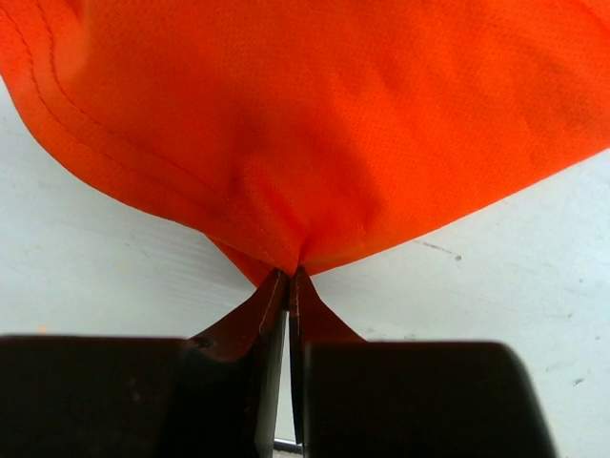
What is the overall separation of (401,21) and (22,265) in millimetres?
165

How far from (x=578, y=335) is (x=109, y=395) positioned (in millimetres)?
208

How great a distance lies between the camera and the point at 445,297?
161 millimetres

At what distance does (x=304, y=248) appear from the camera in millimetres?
140

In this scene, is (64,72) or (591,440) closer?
(64,72)

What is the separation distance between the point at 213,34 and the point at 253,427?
0.095m

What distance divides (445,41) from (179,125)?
0.081 meters

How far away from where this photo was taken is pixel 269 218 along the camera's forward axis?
0.434ft

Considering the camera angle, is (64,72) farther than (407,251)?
No

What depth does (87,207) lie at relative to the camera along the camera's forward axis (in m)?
0.135

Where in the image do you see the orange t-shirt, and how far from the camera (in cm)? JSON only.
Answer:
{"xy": [315, 124], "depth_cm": 11.5}

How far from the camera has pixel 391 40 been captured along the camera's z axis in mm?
101

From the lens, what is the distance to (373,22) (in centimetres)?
9.8

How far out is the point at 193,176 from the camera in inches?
4.96

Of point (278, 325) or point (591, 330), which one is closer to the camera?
point (278, 325)

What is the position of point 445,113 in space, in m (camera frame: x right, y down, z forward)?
(0.043, -0.037, 0.114)

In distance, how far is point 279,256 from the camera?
0.140m

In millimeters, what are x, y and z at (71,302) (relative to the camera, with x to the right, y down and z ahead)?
(-103, 30, 162)
